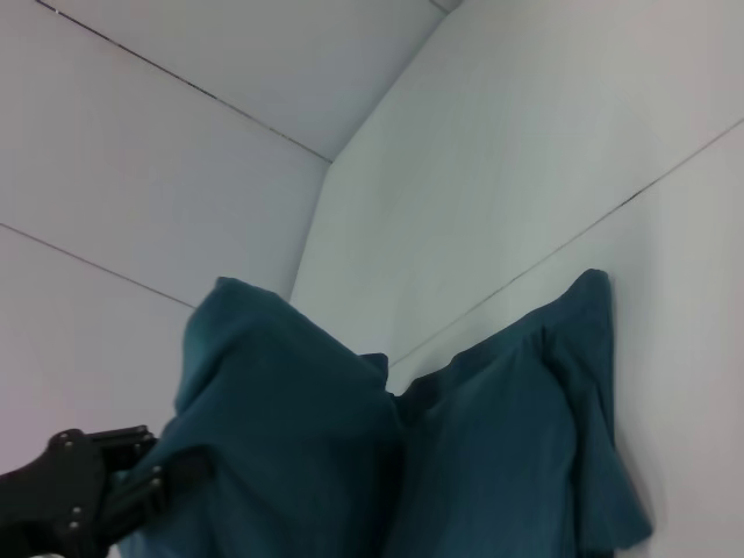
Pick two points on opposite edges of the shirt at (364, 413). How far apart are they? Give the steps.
Actual size ~ 25.9 cm
Opposite edges: (174, 413), (613, 413)
Size in pixels = 613 - 174 = 439 px
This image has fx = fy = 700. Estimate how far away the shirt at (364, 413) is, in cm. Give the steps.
Distance = focal length * actual size / size in pixels = 700 * 25.9 / 439 = 41.3 cm
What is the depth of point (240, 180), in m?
1.184
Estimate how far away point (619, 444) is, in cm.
36.2
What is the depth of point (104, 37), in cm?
112.2
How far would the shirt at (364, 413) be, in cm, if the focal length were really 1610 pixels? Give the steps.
Distance = focal length * actual size / size in pixels = 1610 * 25.9 / 439 = 95.0 cm
